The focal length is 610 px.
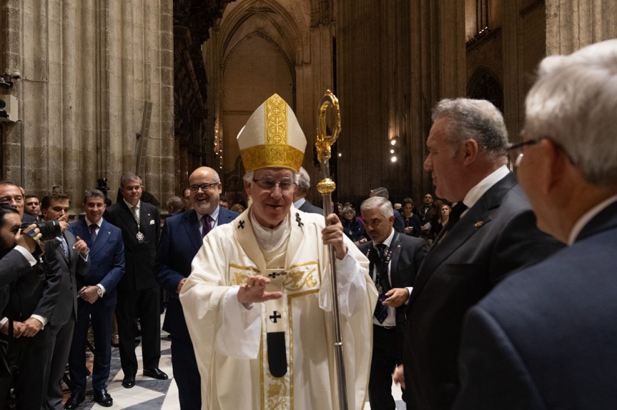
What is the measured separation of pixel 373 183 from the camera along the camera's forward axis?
23.1m

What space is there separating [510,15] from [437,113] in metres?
19.9

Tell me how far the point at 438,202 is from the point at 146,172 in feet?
15.9

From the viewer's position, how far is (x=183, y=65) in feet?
52.1

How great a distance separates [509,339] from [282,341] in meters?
2.08

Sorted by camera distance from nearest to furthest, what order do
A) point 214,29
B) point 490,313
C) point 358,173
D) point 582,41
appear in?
point 490,313, point 582,41, point 358,173, point 214,29

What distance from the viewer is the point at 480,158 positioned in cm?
209

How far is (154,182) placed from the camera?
31.9 ft

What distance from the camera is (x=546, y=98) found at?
1.01m

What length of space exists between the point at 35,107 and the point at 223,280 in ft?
19.6

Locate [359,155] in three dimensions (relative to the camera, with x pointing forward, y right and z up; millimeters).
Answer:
(24688, 2064, 1995)

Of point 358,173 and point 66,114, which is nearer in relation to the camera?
point 66,114

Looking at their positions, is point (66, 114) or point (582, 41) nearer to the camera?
point (582, 41)

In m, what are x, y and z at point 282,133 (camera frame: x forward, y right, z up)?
(3.12, -0.13, 0.37)

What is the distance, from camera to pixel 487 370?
35.4 inches

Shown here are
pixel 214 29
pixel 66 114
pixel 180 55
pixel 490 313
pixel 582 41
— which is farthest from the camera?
pixel 214 29

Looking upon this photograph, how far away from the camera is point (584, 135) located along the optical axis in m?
0.95

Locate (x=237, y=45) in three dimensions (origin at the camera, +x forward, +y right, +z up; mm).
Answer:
(46406, -5439, 12214)

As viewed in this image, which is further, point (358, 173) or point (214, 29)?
point (214, 29)

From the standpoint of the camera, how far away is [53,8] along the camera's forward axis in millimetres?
7977

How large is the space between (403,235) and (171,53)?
700 cm

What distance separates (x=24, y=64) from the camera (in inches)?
299

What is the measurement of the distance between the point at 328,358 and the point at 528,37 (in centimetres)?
1888
